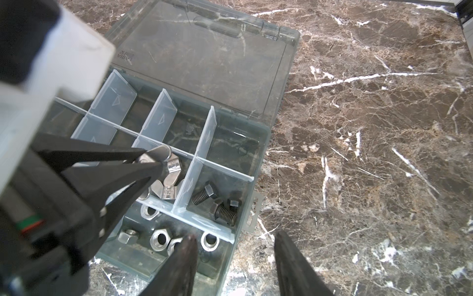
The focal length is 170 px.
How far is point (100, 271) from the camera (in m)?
0.212
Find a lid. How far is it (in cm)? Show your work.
Position in the image: (201, 48)
Edge pixels: (119, 21), (286, 79)
Size in the image = √((286 - 119)² + (79 - 21)²) = 177 px
Real size ≈ 32.8 cm
Depth = focal length · real size / size in the image = 170 · 32.8 / 177 = 31.5 cm
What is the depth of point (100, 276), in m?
0.211
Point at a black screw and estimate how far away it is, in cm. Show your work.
Position in the image: (209, 191)
Edge pixels: (196, 205), (215, 186)
Size in the image = √((215 - 196)² + (205 - 186)²) = 27 px
Real size ≈ 3.6 cm
Depth = focal length · real size / size in the image = 170 · 3.6 / 27 = 22.7 cm
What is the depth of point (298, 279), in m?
0.064
